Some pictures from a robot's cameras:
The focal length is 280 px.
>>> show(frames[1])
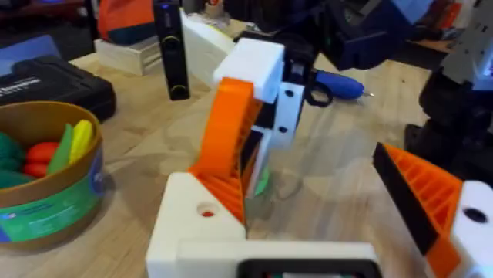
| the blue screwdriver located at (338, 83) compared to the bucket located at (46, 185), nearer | bucket |
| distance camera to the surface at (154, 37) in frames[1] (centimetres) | 64.7 |
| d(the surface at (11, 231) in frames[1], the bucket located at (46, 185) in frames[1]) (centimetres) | 5.9 |
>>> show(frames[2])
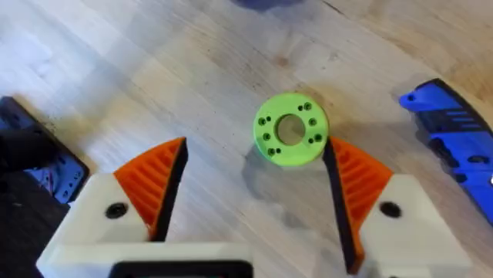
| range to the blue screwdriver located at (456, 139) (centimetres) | 28.1 |
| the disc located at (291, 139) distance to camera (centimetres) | 34.9 |
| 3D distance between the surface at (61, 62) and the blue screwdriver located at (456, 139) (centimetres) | 54.0 |
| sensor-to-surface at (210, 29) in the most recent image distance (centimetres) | 37.8 |
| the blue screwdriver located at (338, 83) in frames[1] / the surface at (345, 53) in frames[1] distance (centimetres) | 31.8 |
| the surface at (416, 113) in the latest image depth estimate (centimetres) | 30.3 |
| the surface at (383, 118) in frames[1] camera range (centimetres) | 57.4 |
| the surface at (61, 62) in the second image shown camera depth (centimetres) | 44.2 |
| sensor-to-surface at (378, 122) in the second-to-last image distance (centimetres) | 55.7 |
